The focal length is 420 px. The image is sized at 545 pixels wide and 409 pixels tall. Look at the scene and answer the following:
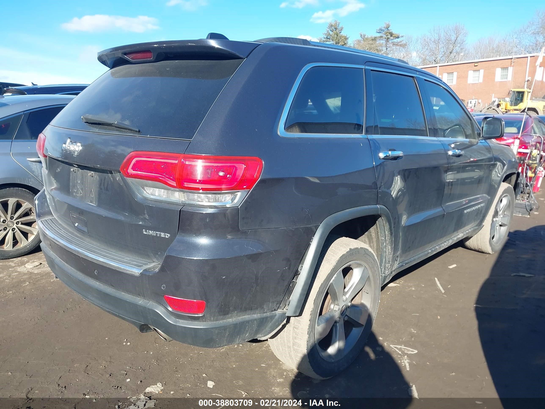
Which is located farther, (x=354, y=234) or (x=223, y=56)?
(x=354, y=234)

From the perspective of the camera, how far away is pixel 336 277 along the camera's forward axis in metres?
2.64

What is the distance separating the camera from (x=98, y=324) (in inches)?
130

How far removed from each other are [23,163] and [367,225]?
3704mm

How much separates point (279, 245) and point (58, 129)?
160 cm

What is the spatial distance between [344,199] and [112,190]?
1276mm

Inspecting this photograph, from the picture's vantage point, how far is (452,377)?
9.19 feet

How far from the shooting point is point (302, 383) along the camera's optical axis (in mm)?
2729

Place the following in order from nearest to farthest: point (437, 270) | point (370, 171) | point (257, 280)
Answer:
point (257, 280), point (370, 171), point (437, 270)

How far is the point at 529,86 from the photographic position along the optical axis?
37.2 m

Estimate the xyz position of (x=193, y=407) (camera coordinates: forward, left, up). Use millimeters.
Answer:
(2469, 461, -1190)

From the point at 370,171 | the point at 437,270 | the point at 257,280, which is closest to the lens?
the point at 257,280

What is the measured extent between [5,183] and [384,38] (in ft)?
184

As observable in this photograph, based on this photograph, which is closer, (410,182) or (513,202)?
(410,182)

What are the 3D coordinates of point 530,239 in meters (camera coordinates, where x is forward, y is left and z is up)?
(5.83, -3.58, -0.48)

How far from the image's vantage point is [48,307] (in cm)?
356

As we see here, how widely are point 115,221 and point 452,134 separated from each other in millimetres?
3044

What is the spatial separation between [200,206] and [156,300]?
1.77 ft

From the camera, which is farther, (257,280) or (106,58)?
(106,58)

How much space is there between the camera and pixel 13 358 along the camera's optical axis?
2.87 m

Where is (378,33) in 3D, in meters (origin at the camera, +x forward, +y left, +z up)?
(53.84, -13.52, 21.92)

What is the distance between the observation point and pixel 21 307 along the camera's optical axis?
3.56 metres

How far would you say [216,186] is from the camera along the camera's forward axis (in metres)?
1.93
